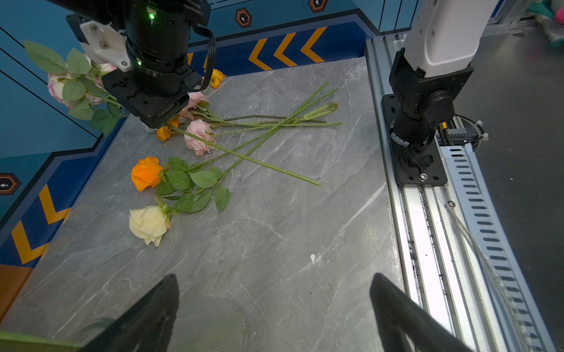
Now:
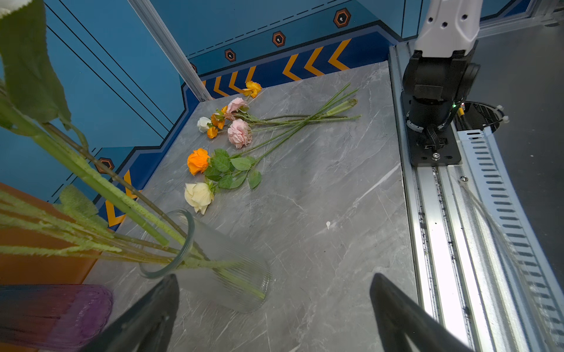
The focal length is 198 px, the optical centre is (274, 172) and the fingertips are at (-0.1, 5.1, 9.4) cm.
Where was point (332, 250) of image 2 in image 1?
[319, 291]
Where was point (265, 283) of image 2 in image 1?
[243, 339]
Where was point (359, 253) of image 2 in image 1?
[350, 293]
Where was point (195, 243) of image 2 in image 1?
out of view
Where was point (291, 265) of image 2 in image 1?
[273, 312]
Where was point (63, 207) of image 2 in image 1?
out of view
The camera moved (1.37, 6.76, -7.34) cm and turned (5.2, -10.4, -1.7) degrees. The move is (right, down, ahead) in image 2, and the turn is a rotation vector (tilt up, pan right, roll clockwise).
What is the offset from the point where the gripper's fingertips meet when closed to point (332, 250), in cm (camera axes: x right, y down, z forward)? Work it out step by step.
Same point in image 1: (319, 291)
Lens distortion: small
With the camera's turn undone = (319, 291) rotated by (-5.2, 10.4, 1.7) degrees = (359, 328)
Disparity in y = 328 - 250 = 78 px
Pixels from centre = 328 - 172 = 156 px
Depth = (focal length * move down - pixels from centre * move ahead) / disparity = (198 * 6.76 - 156 * (-7.34)) / 78 = (1338.48 - (-1145.04)) / 78 = 2483.52 / 78 = 31.8 cm
Right of the camera: about 9.2 cm
Down from the camera: about 11.8 cm
From the fingertips = (right, down, depth) - fingertips = (9.2, 11.8, 31.8) - (-0.1, 5.1, 9.4) = (9.3, 6.7, 22.4) cm
Is that point where the fingertips would close? no
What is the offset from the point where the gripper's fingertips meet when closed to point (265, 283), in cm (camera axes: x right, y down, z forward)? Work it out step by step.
Same point in image 1: (243, 339)
Lens distortion: small
With the camera's turn undone = (243, 339) rotated by (-5.2, 10.4, 1.7) degrees = (273, 369)
Disparity in y = 369 - 283 = 86 px
Pixels from centre = 369 - 172 = 197 px
Depth = (focal length * move down - pixels from centre * move ahead) / disparity = (198 * 6.76 - 197 * (-7.34)) / 86 = (1338.48 - (-1445.98)) / 86 = 2784.46 / 86 = 32.4 cm
Right of the camera: about -1.5 cm
Down from the camera: about 17.1 cm
From the fingertips = (right, down, depth) - fingertips = (-1.5, 17.1, 32.4) - (-0.1, 5.1, 9.4) = (-1.4, 12.0, 23.0) cm
Is that point where the fingertips would close? no
